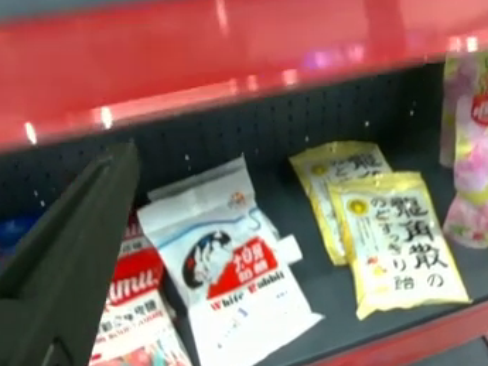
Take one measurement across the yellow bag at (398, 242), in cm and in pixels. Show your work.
Real size: about 11.9 cm
Edge pixels: (349, 254), (440, 233)
Size in the image = sqrt((440 - 349)^2 + (254 - 233)^2) = 93 px
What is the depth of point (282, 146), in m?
0.66
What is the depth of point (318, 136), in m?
0.67
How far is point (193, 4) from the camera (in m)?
0.17
